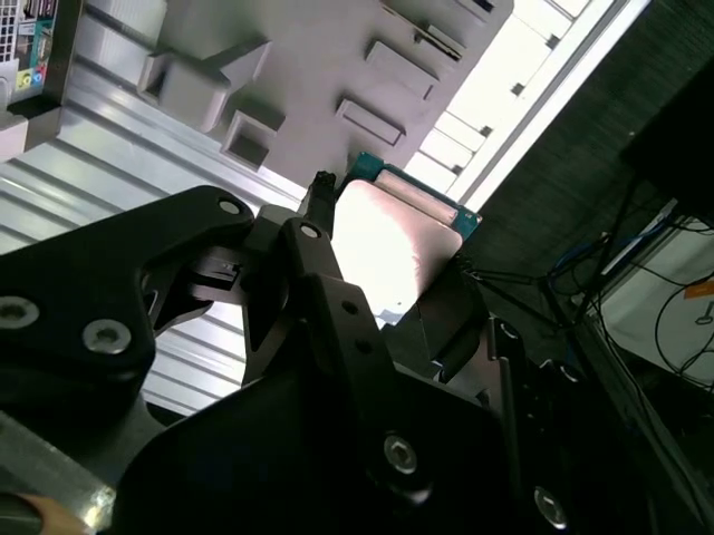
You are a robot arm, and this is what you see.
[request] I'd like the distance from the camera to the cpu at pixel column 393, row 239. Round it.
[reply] 0.14 m
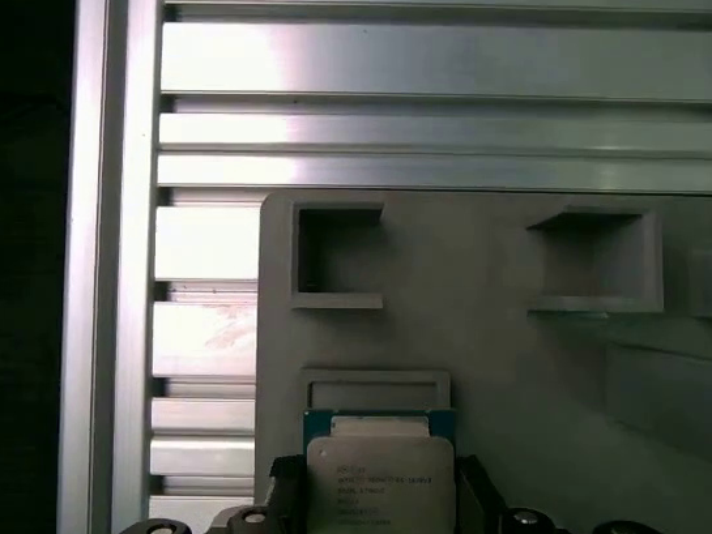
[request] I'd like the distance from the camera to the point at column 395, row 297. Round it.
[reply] 0.21 m
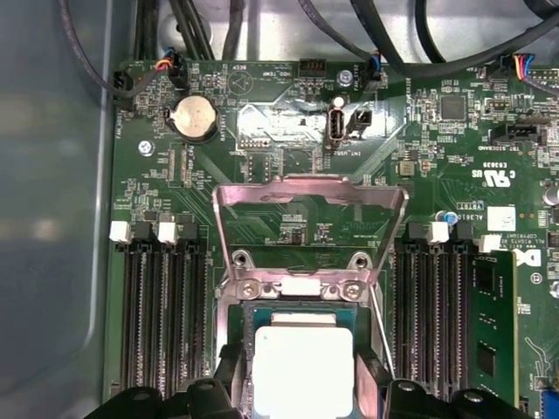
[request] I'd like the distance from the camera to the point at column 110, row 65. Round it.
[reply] 0.16 m
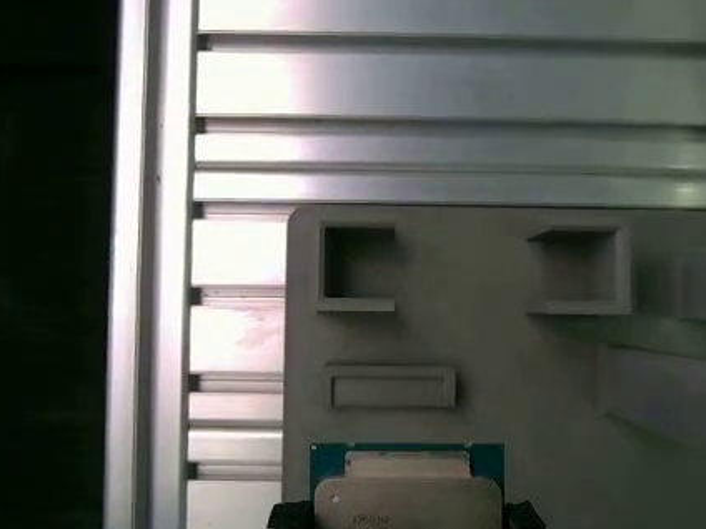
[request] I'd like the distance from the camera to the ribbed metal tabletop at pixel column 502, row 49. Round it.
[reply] 0.31 m
